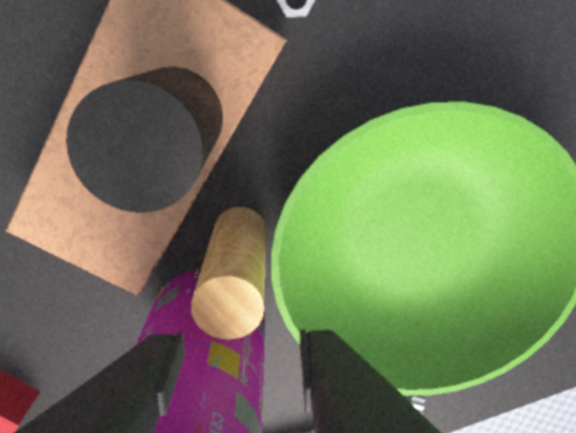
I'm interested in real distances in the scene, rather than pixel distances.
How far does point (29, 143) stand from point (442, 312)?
0.198 meters

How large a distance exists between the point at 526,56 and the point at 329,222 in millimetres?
104

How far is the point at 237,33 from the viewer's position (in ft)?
0.528

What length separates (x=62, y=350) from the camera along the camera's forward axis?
0.235 m

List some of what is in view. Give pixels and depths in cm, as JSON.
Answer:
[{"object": "can", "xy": [207, 387], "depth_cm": 14.7}, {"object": "cylinder", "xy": [232, 276], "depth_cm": 15.1}, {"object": "bowl", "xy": [436, 245], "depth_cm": 21.6}, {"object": "box", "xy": [126, 45], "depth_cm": 16.1}]

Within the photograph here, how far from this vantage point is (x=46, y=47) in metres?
0.185

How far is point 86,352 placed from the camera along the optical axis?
0.774ft

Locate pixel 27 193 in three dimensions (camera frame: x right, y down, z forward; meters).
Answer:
(-0.099, -0.009, 0.179)

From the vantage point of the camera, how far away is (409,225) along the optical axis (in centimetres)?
21.2

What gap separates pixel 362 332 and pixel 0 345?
17.5 centimetres

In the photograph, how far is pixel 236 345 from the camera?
0.571ft

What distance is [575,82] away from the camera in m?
0.196

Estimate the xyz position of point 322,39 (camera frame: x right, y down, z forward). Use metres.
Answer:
(0.014, -0.070, 0.187)

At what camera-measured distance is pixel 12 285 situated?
222 millimetres

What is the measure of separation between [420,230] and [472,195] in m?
0.027
